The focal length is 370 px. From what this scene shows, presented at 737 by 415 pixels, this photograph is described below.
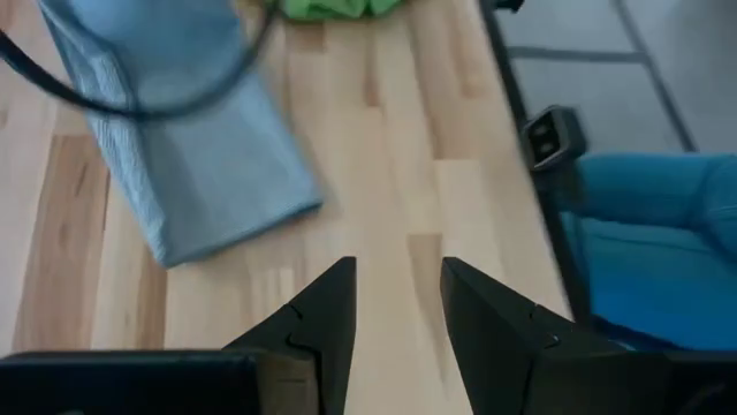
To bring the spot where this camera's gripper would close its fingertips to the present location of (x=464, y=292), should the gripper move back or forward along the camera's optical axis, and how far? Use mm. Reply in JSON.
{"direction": "back", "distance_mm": 23}

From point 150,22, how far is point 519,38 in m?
1.710

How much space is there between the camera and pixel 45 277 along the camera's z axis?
253 mm

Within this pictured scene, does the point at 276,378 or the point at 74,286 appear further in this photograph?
the point at 74,286

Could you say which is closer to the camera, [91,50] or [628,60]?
[91,50]

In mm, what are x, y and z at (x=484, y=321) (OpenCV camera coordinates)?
(23, 23, 76)

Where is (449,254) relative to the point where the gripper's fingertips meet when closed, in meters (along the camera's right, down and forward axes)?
(0.057, 0.018, 0.209)

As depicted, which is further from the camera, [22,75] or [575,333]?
[22,75]

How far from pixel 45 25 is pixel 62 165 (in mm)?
133

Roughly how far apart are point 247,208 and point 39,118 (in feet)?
0.567

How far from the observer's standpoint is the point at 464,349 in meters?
0.088

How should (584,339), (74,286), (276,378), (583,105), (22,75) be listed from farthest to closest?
(583,105) > (22,75) > (74,286) > (584,339) > (276,378)

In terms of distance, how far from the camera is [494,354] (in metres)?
0.072

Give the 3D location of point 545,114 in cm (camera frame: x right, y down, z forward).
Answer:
(15.7, -8.7, 33.5)

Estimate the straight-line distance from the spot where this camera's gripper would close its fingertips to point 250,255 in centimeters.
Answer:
20.4

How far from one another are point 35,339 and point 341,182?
23.5cm

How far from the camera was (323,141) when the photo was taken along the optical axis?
1.080 ft

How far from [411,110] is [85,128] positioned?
0.900 ft

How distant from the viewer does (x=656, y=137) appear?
63.82 inches

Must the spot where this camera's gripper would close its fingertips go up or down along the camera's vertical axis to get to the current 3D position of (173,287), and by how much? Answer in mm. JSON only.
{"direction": "down", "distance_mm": 36}

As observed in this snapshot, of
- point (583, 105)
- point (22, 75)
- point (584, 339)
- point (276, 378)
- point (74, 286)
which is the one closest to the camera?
point (276, 378)

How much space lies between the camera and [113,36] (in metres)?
0.312

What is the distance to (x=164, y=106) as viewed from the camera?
30.9 cm

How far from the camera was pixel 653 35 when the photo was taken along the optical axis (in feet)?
6.190

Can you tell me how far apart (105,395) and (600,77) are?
2.069 metres

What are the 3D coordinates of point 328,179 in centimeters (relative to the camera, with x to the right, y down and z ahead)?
(-3.6, -2.7, 31.8)

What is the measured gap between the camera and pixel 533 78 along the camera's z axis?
1.595 metres
